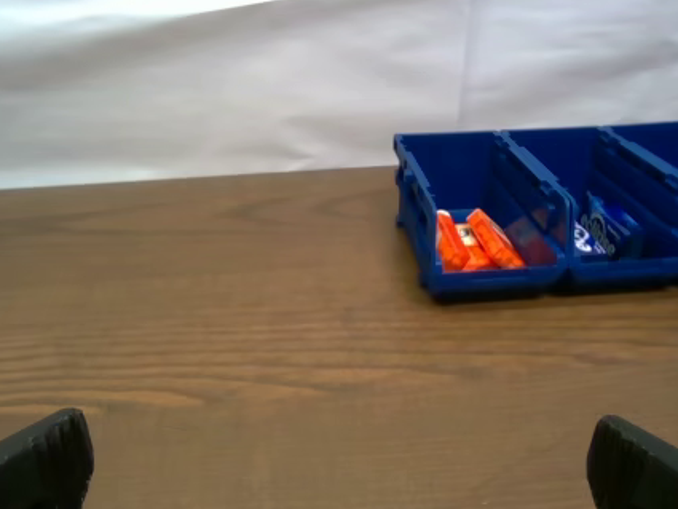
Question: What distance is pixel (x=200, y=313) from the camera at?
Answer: Its depth is about 39.1 cm.

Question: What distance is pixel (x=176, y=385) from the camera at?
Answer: Its depth is about 33.0 cm.

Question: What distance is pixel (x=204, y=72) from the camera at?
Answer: Its depth is about 54.3 cm.

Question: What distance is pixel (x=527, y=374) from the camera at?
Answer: Its depth is about 33.4 cm.

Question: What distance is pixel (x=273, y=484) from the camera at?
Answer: Its depth is about 27.0 cm.

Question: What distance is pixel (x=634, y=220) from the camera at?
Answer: Its depth is about 43.4 cm.

